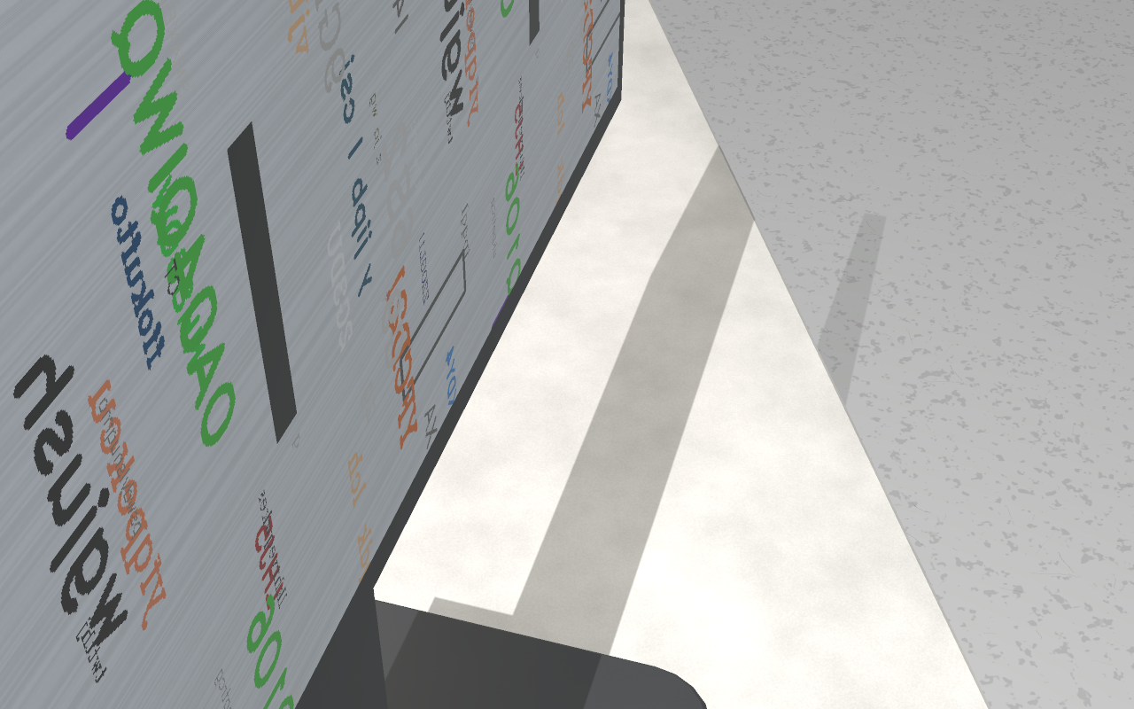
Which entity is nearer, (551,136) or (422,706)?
(551,136)

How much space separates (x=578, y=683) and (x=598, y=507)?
0.095m

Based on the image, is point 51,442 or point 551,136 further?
point 551,136

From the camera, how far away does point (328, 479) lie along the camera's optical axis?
32.2cm

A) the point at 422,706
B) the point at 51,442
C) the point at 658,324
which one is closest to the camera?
the point at 51,442

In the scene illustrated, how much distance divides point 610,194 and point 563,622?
283 mm

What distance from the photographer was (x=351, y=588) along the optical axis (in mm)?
351

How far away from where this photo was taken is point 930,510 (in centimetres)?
142.0

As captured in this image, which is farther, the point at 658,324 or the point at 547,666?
the point at 658,324

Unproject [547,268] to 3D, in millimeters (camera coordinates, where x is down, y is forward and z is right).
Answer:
(-42, 712, -9)

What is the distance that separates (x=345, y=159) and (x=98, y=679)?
0.375 feet

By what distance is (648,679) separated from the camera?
51.5 centimetres

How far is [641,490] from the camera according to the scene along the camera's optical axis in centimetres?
59.9

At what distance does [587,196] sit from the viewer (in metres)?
0.759

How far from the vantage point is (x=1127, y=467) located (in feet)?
4.815

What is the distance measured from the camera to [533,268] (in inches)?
18.45

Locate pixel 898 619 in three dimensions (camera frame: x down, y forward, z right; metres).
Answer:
(0.099, 0.549, 0.125)

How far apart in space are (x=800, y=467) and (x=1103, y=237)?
1.294m

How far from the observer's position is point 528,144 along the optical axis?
432 mm

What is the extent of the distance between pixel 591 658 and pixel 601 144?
0.354 metres

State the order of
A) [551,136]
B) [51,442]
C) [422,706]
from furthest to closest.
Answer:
[422,706], [551,136], [51,442]

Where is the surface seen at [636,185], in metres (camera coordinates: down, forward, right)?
(-0.089, 0.767, 0.037)

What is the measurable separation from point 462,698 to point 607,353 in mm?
205
